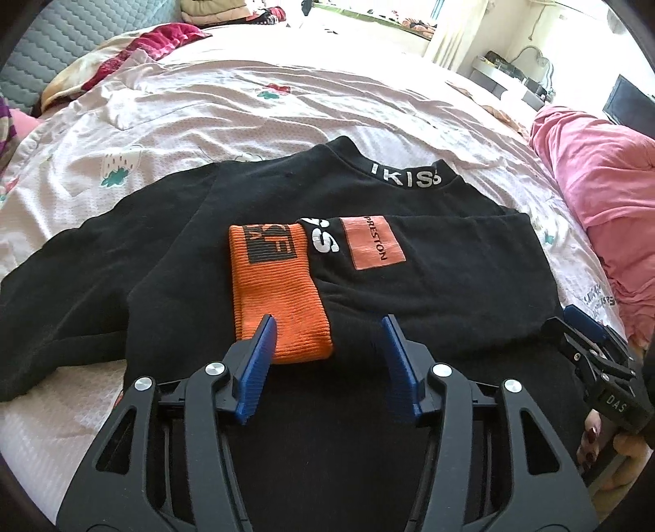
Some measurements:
| distant one of the spot at (327, 300), the spot at (467, 268) | The spot at (467, 268). |
| distant one of the spot at (399, 387), the spot at (326, 320) | The spot at (326, 320). |
| distant one of the spot at (165, 333), the spot at (405, 385) | The spot at (165, 333). |
| distance from camera to the spot at (132, 300) | 9.9 centimeters. |
